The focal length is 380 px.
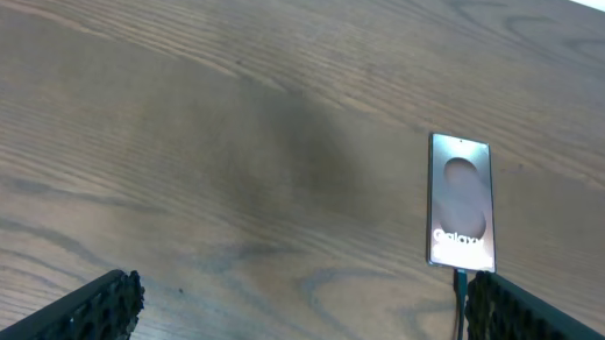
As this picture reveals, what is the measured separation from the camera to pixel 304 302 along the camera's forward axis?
373 millimetres

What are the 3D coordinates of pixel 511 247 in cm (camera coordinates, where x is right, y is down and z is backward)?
(23.9, 8.8, -43.1)

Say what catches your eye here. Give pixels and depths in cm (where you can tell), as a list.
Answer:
- charger (460, 300)
- phone (462, 199): 44.0 cm

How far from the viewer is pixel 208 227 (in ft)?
1.263

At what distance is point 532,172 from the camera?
475mm

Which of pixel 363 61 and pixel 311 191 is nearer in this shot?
pixel 311 191

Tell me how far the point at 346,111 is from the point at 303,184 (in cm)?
11.2

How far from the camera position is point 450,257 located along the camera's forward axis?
1.348 ft

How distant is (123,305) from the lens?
0.093 m

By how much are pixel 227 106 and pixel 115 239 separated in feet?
0.604

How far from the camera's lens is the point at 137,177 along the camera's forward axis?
0.392 meters

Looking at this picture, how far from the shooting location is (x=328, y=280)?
1.264 feet

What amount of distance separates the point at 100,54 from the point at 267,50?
0.645ft

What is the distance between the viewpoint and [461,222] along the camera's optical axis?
42.9cm

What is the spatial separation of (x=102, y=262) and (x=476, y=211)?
40.0 centimetres

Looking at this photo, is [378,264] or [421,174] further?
[421,174]

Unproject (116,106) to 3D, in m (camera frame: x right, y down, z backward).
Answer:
(-0.206, -0.071, -0.418)

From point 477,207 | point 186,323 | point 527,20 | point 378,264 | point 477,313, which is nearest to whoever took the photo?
point 477,313
